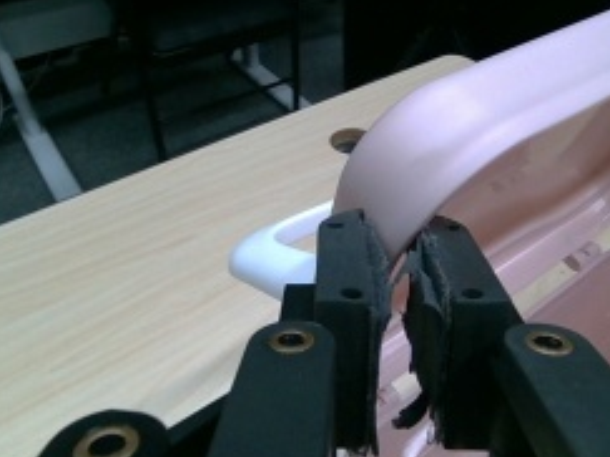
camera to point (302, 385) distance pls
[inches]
Roughly 2.5 inches.
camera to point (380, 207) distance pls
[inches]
Roughly 4.2 inches.
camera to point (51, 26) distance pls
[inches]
Roughly 60.7 inches.
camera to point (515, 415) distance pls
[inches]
Roughly 2.5 inches.
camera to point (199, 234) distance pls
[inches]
Roughly 19.2 inches.
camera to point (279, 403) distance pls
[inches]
Roughly 2.3 inches.
